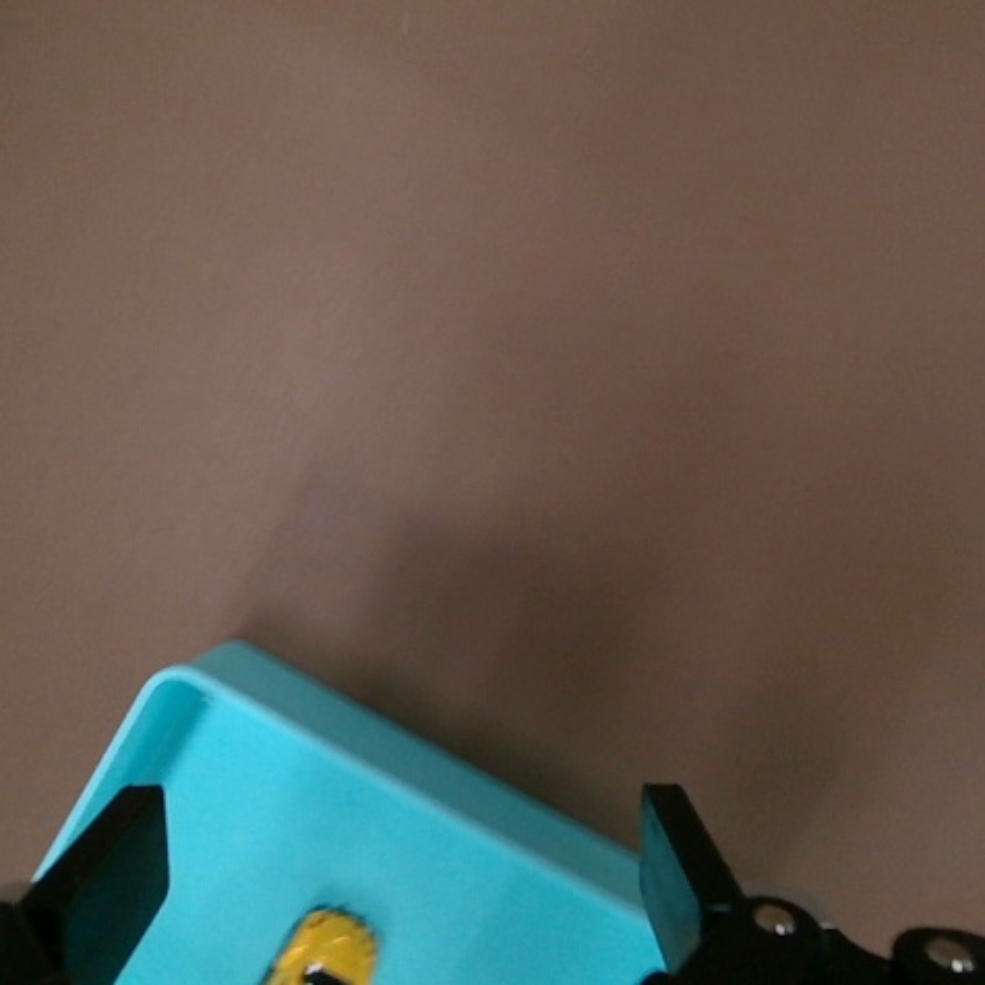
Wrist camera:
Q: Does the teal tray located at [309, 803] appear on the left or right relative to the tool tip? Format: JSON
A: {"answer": "left"}
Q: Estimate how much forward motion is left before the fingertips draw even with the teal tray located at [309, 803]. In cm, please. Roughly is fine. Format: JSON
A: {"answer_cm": 24}
